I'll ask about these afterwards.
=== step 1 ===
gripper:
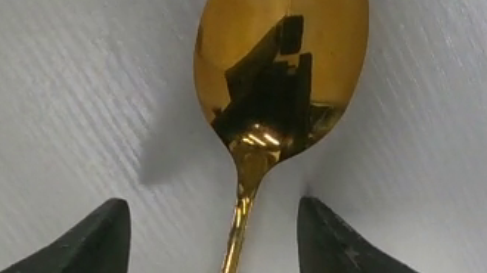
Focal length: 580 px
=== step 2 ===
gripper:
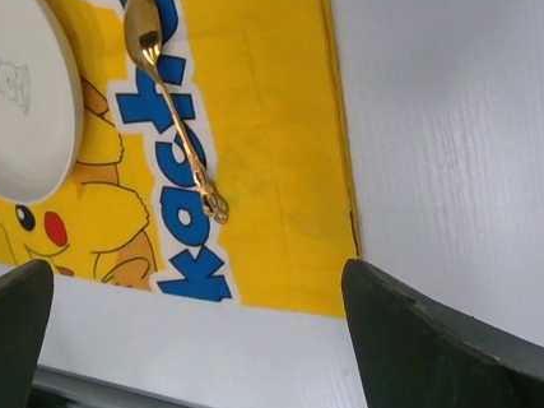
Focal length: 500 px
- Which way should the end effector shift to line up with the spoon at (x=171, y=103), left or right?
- My answer: left.
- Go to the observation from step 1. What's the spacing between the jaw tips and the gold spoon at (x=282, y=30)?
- 5.3 cm in a straight line.
